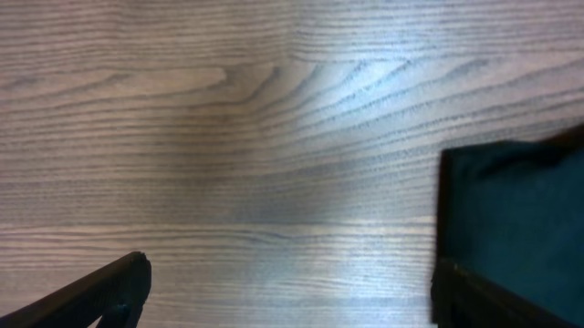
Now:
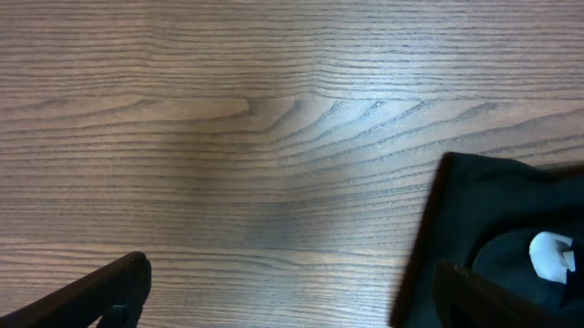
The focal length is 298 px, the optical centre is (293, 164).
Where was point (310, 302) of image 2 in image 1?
[301, 275]
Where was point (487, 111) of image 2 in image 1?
[478, 68]
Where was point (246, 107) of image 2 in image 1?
[224, 77]
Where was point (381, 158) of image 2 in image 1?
[367, 123]
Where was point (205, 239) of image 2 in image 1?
[191, 215]
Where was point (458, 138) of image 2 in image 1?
[447, 98]
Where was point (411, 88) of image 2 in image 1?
[396, 47]
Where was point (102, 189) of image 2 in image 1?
[83, 169]
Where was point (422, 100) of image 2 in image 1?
[407, 60]
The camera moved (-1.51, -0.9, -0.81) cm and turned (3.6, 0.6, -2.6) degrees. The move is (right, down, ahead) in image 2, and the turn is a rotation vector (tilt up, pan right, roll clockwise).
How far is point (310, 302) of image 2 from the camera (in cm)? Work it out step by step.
Match in image 1: (301, 275)
Lens distortion: small
Corrected for the turn = (301, 275) rotated by (-3.6, -0.6, 2.6) degrees = (292, 297)
Shift in x = 292 - 310 = -18 px
Pixels from centre = 292 - 293 = -1 px
Depth = (focal length * move right - pixels from centre * move ahead) / shift = (298 * (-1.51) - (-1) * (-0.81)) / (-18) = (-449.98 - 0.81) / (-18) = -450.79 / (-18) = 25.0 cm
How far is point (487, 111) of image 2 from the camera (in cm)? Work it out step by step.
Match in image 1: (478, 68)
Lens distortion: small
Corrected for the turn = (478, 68) rotated by (-3.6, -0.6, 2.6) degrees = (474, 97)
Shift in y = 97 - 111 = -14 px
Pixels from centre = 97 - 164 = -67 px
Depth = (focal length * move down - pixels from centre * move ahead) / shift = (298 * (-0.9) - (-67) * (-0.81)) / (-14) = (-268.2 - 54.27) / (-14) = -322.47 / (-14) = 23.0 cm
